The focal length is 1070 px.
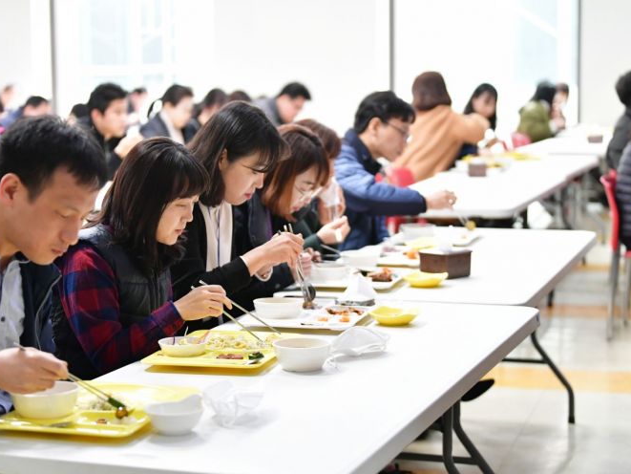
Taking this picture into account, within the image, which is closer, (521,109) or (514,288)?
(514,288)

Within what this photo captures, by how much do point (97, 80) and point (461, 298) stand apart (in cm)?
953

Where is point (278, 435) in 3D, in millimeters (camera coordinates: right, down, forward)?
(-61, 326, 1761)

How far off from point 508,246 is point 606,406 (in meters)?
0.91

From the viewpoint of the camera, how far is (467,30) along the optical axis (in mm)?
11986

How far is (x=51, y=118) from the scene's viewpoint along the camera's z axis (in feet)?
6.24

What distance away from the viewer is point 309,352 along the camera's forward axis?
7.11ft

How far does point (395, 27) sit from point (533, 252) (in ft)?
27.0

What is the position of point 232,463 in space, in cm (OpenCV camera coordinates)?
(-13, 34, 162)

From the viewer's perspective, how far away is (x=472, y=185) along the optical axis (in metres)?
5.87

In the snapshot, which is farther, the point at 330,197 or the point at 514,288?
the point at 330,197

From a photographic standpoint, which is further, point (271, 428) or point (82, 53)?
point (82, 53)

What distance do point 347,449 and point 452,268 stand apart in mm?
1710

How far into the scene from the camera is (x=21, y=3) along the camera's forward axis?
11526 millimetres

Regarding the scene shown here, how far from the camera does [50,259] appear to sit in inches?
74.4

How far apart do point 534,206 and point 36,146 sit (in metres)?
9.51

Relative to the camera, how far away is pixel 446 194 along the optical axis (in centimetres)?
454

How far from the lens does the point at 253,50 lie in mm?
11484

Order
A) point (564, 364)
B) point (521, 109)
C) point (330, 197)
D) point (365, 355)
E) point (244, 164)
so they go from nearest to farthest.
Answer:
point (365, 355), point (244, 164), point (330, 197), point (564, 364), point (521, 109)

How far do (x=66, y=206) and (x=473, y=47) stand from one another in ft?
35.1

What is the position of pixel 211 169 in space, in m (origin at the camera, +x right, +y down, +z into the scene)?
(-0.29, -0.19, 2.96)

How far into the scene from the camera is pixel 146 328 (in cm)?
234

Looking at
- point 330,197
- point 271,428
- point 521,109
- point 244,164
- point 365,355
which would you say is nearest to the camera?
point 271,428
